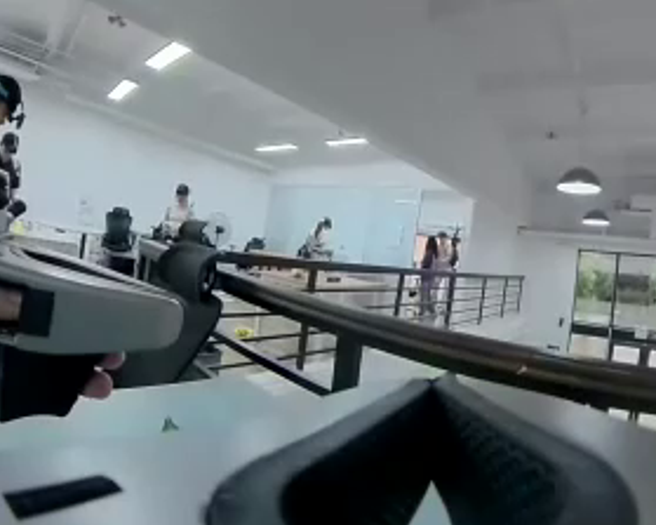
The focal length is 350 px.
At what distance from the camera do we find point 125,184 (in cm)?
649.0

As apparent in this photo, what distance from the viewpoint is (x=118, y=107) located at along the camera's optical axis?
5.973 meters

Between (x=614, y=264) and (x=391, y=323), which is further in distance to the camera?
(x=614, y=264)

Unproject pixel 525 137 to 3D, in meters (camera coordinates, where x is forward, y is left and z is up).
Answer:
(4.683, -3.035, 1.939)

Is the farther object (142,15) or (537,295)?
(537,295)

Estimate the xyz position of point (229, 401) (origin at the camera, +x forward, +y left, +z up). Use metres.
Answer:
(0.881, 0.248, -0.337)

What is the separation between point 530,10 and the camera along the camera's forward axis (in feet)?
8.037

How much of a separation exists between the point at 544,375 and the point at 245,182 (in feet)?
22.988

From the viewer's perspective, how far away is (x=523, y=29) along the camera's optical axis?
275.1 centimetres

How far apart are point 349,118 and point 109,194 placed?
5473 mm

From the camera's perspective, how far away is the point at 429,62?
3.300m

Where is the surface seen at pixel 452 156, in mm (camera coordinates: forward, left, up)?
(4105, -1535, 1332)

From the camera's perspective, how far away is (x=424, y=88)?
339.7 centimetres

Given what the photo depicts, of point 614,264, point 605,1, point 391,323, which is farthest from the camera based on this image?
point 614,264

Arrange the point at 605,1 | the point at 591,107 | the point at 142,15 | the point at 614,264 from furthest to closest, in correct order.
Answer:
the point at 614,264 > the point at 591,107 > the point at 605,1 > the point at 142,15

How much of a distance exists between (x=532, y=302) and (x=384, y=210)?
3.703 meters

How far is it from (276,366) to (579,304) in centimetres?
709.2

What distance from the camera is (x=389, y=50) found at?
290.3 centimetres

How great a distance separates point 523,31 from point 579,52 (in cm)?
72.5

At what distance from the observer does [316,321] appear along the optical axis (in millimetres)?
952

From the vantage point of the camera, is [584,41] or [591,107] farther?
[591,107]

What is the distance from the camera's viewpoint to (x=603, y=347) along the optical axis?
571.6 cm

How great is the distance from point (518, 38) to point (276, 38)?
2638 mm
